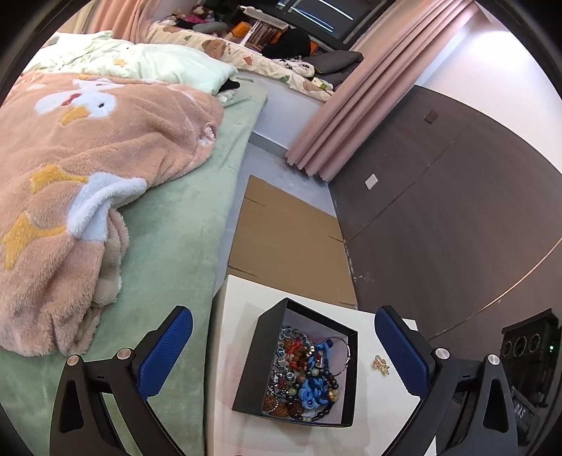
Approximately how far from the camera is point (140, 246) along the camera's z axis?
0.683 ft

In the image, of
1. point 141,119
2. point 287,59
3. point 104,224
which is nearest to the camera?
point 104,224

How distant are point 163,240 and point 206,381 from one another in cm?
16.7

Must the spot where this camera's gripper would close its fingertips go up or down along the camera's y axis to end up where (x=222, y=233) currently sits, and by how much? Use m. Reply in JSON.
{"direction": "up", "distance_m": 0.050}

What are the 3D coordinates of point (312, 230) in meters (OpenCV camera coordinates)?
(0.171, -0.080, 1.244)

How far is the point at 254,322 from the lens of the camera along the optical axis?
234mm

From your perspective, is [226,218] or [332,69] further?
[332,69]

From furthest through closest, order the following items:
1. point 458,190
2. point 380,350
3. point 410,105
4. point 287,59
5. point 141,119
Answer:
point 287,59 > point 410,105 > point 458,190 > point 380,350 > point 141,119

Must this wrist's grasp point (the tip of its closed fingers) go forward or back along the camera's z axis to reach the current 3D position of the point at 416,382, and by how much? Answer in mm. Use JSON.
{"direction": "back", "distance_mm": 72}

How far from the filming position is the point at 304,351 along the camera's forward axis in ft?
0.708

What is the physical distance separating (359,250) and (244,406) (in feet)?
3.787

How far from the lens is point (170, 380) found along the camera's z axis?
148 mm

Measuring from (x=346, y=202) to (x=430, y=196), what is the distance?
2.189 ft

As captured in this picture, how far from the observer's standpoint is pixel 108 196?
14.7cm

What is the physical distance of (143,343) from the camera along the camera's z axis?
6.8 centimetres

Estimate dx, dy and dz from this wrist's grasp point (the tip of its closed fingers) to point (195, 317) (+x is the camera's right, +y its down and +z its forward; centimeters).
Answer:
(-9.0, 4.2, 7.4)

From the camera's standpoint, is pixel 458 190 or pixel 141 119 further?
pixel 458 190

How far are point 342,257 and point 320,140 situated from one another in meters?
0.823

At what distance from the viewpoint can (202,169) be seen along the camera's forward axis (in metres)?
0.354

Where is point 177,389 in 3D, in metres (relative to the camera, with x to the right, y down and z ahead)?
(-0.096, 0.133, 0.147)

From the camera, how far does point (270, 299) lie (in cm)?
26.6

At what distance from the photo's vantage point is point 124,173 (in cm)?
18.7

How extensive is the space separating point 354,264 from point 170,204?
3.589 feet

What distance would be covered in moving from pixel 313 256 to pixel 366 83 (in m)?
1.174

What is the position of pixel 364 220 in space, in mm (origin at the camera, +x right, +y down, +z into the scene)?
(497, -144, 1243)

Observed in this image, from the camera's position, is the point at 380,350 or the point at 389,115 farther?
the point at 389,115

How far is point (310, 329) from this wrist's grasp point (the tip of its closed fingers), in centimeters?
12.6
